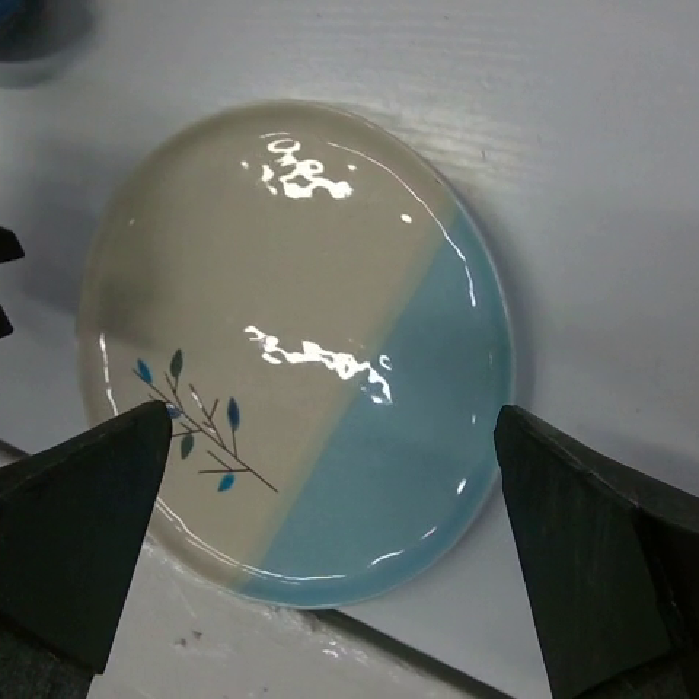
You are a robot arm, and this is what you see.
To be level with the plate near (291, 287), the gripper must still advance 8.8 centimetres.
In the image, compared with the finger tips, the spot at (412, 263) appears higher.
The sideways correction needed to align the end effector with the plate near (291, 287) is 2.0 centimetres left.
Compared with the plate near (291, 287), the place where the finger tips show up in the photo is lower.
